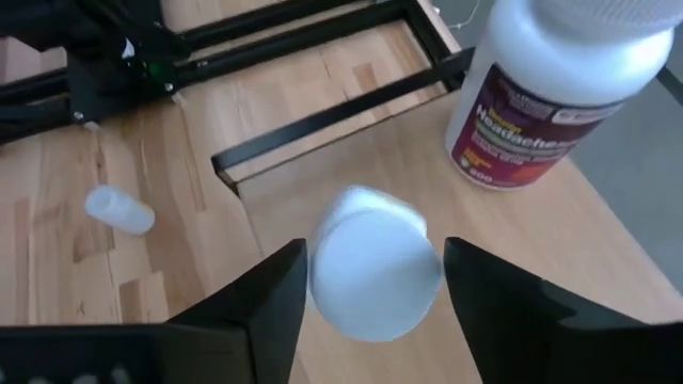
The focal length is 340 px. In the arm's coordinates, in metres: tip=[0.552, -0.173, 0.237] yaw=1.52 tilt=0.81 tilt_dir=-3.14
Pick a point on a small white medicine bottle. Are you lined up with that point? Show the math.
Small white medicine bottle: pixel (372, 274)
Where the gripper would land, going straight down: (380, 249)
Gap right in the image ≈ -0.003 m
Gap up in the image ≈ -0.009 m
Image right, in the arm's axes = (cos(yaw), sin(yaw)) = (cos(1.52), sin(1.52)) = (0.051, 0.999)
Image up, in the arm's axes = (-sin(yaw), cos(yaw)) = (-0.999, 0.051)
Move = gap right * image right + gap up * image up = -0.003 * (0.051, 0.999) + (-0.009) * (-0.999, 0.051) = (0.009, -0.003) m
Target = tip + move = (0.552, -0.173) + (0.009, -0.003) = (0.561, -0.176) m
Length of the move = sqrt(0.009^2 + (-0.003)^2) = 0.009 m
Lined up (within 0.02 m)? 0.009 < 0.02, so yes
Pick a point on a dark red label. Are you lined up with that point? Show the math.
Dark red label: pixel (523, 128)
Where the gripper would land, going straight down: (380, 249)
Gap right in the image ≈ 0.060 m
Gap up in the image ≈ 0.052 m
Image right, in the arm's axes = (cos(yaw), sin(yaw)) = (cos(1.52), sin(1.52)) = (0.051, 0.999)
Image up, in the arm's axes = (-sin(yaw), cos(yaw)) = (-0.999, 0.051)
Move = gap right * image right + gap up * image up = 0.060 * (0.051, 0.999) + 0.052 * (-0.999, 0.051) = (-0.049, 0.063) m
Target = tip + move = (0.552, -0.173) + (-0.049, 0.063) = (0.503, -0.110) m
Length of the move = sqrt((-0.049)^2 + 0.063^2) = 0.080 m
Lined up (within 0.02 m)? 0.080 >= 0.02, so no
